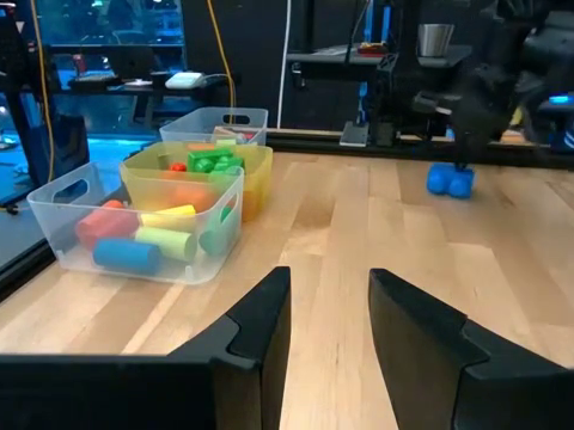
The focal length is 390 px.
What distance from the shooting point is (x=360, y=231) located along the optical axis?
0.481 meters

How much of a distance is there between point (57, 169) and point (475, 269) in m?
2.716

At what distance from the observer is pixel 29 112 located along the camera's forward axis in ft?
7.587

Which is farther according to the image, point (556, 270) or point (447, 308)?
point (556, 270)

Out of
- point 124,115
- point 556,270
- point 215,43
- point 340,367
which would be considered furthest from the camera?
point 124,115

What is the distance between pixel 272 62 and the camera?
100.78 inches

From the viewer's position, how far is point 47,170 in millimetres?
2487

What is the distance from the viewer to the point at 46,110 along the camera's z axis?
219.7 cm

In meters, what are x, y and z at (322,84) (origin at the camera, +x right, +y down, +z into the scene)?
(0.106, -0.397, 1.179)

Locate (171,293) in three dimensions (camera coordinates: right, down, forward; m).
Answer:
(-0.112, 0.076, 0.372)

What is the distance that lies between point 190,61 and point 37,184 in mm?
1331

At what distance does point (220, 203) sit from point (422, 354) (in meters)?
0.321

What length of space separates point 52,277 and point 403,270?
364 millimetres

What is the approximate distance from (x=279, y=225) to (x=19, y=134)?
2517 millimetres

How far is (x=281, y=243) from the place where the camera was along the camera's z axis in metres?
0.455

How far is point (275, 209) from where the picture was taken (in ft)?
1.755

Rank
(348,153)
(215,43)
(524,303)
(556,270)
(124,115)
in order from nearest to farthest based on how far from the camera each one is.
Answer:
(524,303) < (556,270) < (348,153) < (215,43) < (124,115)

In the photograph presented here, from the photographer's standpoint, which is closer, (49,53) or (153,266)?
(153,266)

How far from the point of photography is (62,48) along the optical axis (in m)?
2.477

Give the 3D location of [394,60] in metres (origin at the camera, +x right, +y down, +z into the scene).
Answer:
(0.180, -0.261, 0.655)

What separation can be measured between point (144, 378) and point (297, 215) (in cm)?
48.5

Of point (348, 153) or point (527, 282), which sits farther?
point (348, 153)

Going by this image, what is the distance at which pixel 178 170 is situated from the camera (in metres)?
0.551
